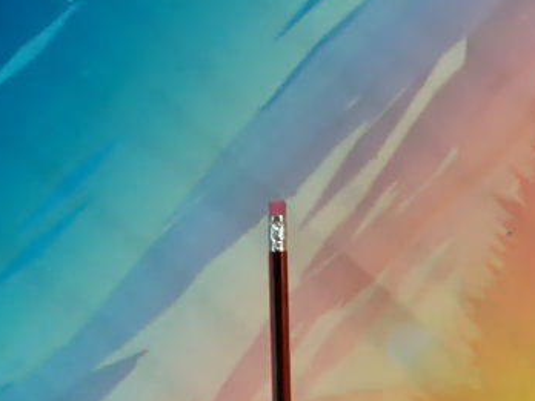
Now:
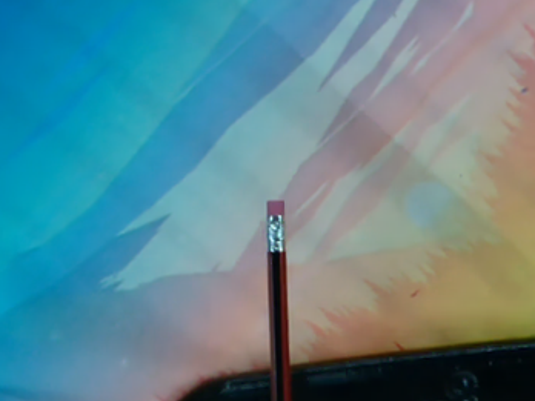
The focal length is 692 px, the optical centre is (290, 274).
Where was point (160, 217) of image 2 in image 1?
[137, 352]
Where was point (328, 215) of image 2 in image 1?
[307, 355]
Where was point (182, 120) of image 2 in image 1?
[160, 258]
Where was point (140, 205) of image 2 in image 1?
[117, 341]
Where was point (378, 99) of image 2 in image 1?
[360, 239]
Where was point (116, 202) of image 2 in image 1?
[92, 338]
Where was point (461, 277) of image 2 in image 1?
out of view
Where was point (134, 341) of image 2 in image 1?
out of view
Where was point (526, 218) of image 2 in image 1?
[510, 363]
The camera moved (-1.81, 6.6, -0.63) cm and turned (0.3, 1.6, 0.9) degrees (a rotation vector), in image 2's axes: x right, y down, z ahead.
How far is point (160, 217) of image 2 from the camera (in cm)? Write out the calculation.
Same point in image 1: (137, 352)
Lens distortion: small
Corrected for the turn = (137, 352) rotated by (-0.3, -1.6, -0.9) degrees = (118, 359)
Disparity in y = 359 − 217 = 142 px
Pixels from centre = 359 − 274 = 85 px
Depth = (focal length × move down − pixels from centre × move ahead) ÷ disparity = (692 × 6.6 − 85 × (-0.63)) ÷ 142 = (4567.2 − (-53.55)) ÷ 142 = 4620.75 ÷ 142 = 32.5 cm
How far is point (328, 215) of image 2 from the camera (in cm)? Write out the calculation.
Same point in image 1: (307, 355)
Lens distortion: small
Corrected for the turn = (307, 355) rotated by (-0.3, -1.6, -0.9) degrees = (289, 359)
Disparity in y = 359 − 215 = 144 px
Pixels from centre = 359 − 274 = 85 px
Depth = (focal length × move down − pixels from centre × move ahead) ÷ disparity = (692 × 6.6 − 85 × (-0.63)) ÷ 144 = (4567.2 − (-53.55)) ÷ 144 = 4620.75 ÷ 144 = 32.1 cm
